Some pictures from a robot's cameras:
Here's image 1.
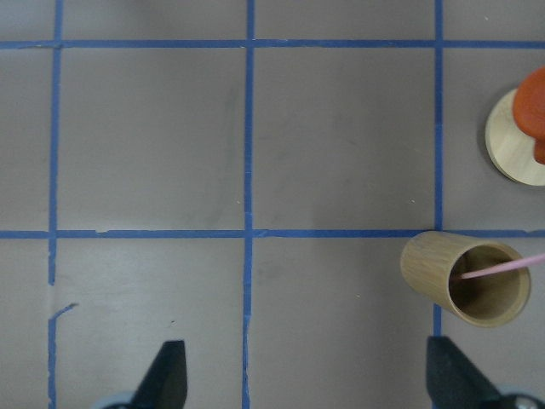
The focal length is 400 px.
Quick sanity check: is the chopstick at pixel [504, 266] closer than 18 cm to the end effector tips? No.
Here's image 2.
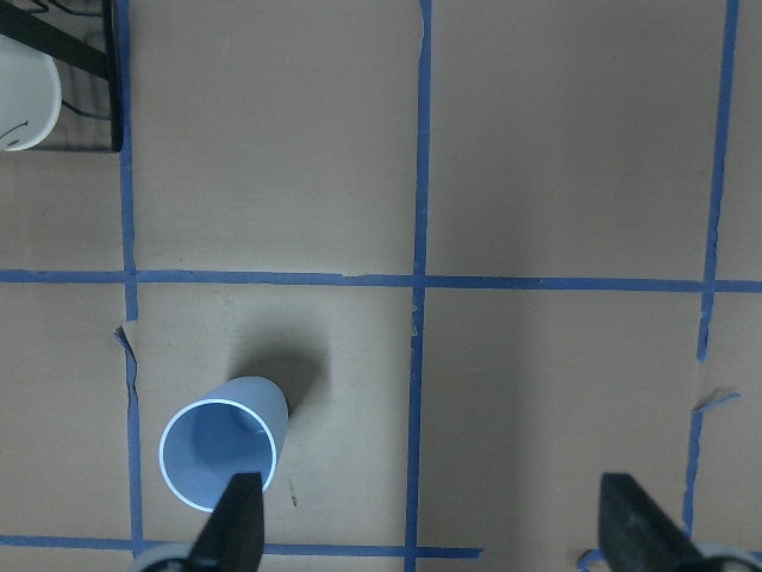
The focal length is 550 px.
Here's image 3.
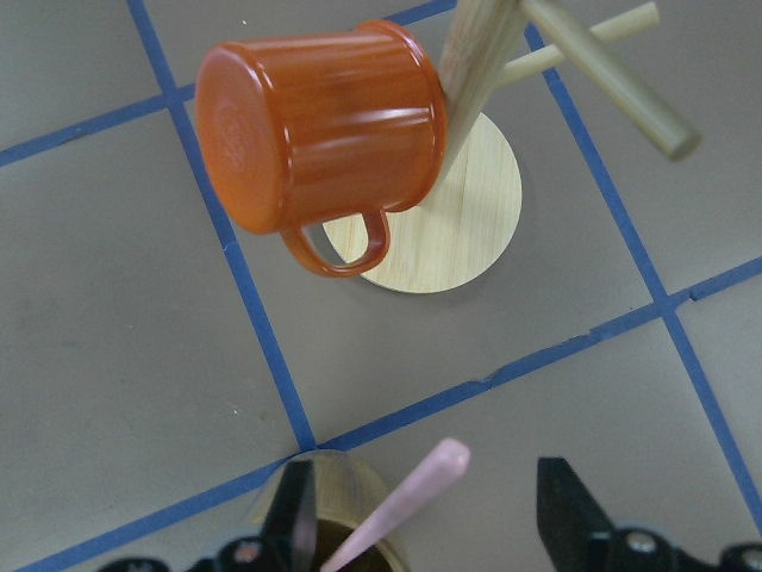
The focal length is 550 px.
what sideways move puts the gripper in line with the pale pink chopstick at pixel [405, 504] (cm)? Left: 0.6 cm.
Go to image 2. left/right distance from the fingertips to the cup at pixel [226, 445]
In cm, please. Left: 14.3 cm.
